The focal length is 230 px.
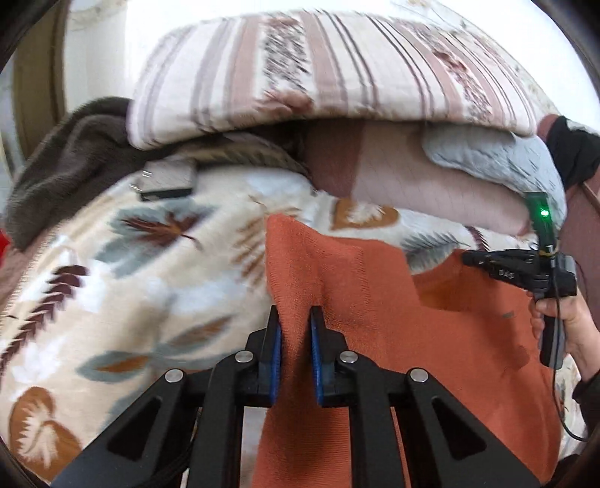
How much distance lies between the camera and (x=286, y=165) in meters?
0.385

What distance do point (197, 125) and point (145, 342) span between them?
239 mm

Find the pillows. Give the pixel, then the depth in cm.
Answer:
(338, 75), 20.7 cm

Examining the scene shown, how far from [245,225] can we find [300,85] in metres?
0.182

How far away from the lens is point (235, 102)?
21.2 centimetres

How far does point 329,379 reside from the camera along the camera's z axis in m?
0.069

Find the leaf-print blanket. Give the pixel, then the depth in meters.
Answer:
(113, 270), 0.205 meters

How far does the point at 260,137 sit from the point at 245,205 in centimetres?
14.5

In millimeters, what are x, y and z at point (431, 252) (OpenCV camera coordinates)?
(218, 1, 327)

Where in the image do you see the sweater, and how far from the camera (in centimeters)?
(375, 300), 13.1 centimeters

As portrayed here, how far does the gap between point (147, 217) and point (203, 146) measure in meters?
0.156

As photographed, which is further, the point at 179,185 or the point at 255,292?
the point at 179,185

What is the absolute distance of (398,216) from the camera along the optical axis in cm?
39.0

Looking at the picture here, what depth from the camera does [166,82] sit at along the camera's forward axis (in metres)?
0.208

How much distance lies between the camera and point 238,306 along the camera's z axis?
21.2 cm

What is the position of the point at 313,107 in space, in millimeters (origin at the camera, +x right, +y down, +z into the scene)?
(20, -158, 220)

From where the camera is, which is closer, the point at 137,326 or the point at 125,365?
the point at 125,365

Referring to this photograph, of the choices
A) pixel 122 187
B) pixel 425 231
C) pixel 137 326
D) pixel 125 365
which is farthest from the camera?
pixel 425 231

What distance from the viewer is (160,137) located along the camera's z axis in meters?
0.230

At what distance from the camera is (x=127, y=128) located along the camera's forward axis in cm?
22.5
